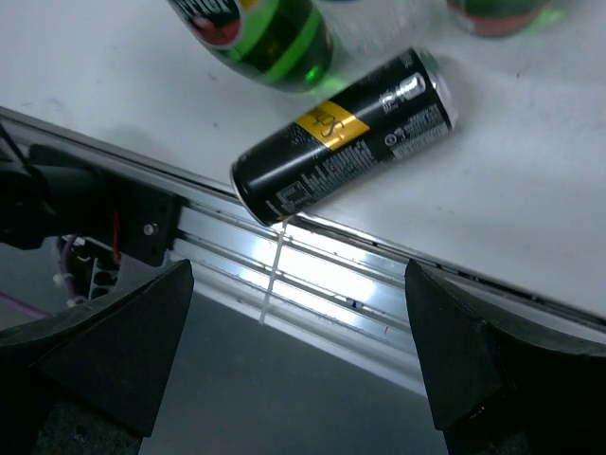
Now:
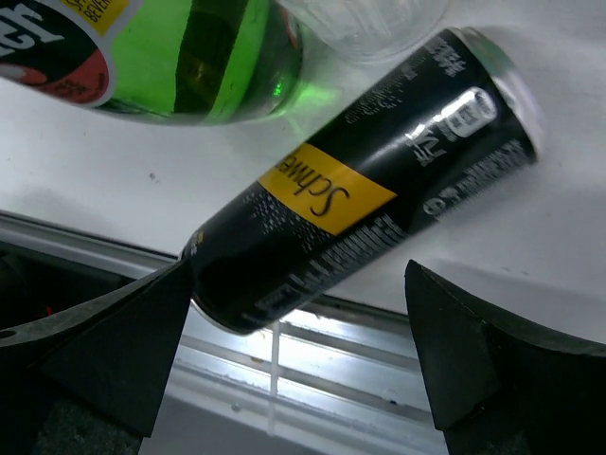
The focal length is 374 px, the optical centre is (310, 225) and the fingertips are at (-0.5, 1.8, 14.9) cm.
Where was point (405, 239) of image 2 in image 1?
[373, 163]
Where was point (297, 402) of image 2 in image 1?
[286, 298]
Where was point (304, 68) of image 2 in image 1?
[331, 66]
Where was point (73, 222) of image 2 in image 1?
[146, 152]
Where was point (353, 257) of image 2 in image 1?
[341, 168]
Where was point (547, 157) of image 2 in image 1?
[458, 130]
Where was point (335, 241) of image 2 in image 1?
[332, 154]
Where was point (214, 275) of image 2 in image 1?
[254, 172]
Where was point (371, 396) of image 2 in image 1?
[339, 296]
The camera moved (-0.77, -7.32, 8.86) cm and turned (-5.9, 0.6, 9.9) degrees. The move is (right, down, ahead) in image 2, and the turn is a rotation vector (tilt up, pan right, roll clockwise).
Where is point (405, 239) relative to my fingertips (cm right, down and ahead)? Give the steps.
Same point in image 1: (373, 163)
Lens distortion: small
With the camera's turn undone = (373, 163) rotated by (5.9, -0.6, -9.9) degrees = (355, 113)
Shift in y = 113 - 239 = -126 px
Pixels from centre = 113 - 225 = -112 px
Depth = (focal length * move down - pixels from centre * move ahead) / shift = (374 * (-7.32) - (-112) * 8.86) / (-126) = (-2737.68 - (-992.32)) / (-126) = -1745.36 / (-126) = 13.9 cm
Right of the camera = (x - centre x) * depth / focal length = (405 - 310) * 13.9 / 374 = 3.5 cm
Down from the camera = (y - centre y) * depth / focal length = (239 - 225) * 13.9 / 374 = 0.5 cm
Offset = (right, down, depth) - fingertips = (3.5, 0.5, 13.9) - (-0.5, 1.8, 14.9) = (4.0, -1.3, -1.0) cm
If I closed now, would that point be between the fingertips? maybe
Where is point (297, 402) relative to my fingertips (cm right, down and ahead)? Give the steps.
Same point in image 1: (286, 298)
Lens distortion: small
With the camera's turn undone = (286, 298) rotated by (5.9, -0.6, -9.9) degrees = (292, 262)
Shift in y = 262 - 402 = -140 px
Pixels from centre = 262 - 225 = 37 px
Depth = (focal length * move down - pixels from centre * move ahead) / shift = (374 * (-7.32) - 37 * 8.86) / (-140) = (-2737.68 - 327.82) / (-140) = -3065.5 / (-140) = 21.9 cm
Right of the camera = (x - centre x) * depth / focal length = (297 - 310) * 21.9 / 374 = -0.8 cm
Down from the camera = (y - centre y) * depth / focal length = (402 - 225) * 21.9 / 374 = 10.4 cm
Offset = (right, down, depth) - fingertips = (-0.8, 10.4, 21.9) - (-0.5, 1.8, 14.9) = (-0.3, 8.6, 7.0) cm
If I closed now, would that point be between the fingertips? no
